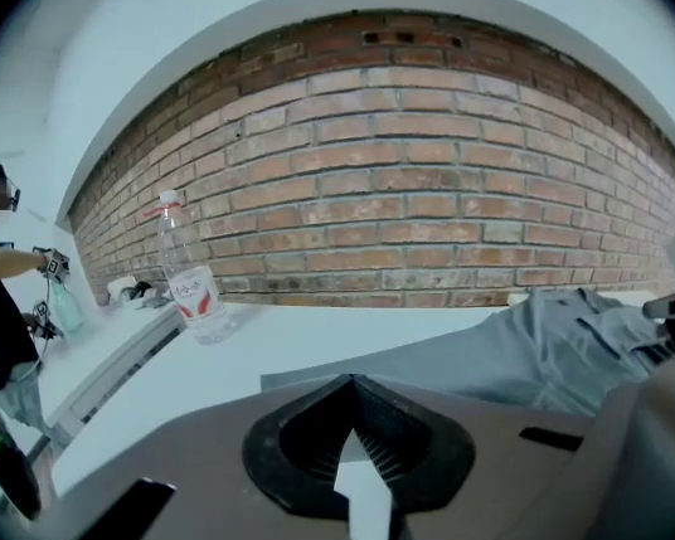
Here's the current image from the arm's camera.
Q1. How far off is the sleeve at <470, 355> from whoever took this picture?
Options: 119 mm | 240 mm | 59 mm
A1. 240 mm

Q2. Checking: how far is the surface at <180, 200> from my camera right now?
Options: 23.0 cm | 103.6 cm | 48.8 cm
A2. 48.8 cm

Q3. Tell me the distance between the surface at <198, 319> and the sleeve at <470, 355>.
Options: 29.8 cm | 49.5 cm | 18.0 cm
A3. 49.5 cm

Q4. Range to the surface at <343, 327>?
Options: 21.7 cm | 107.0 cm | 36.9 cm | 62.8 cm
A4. 36.9 cm

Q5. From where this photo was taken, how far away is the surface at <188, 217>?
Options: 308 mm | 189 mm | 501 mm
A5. 501 mm

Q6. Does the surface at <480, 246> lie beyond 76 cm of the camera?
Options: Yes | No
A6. No

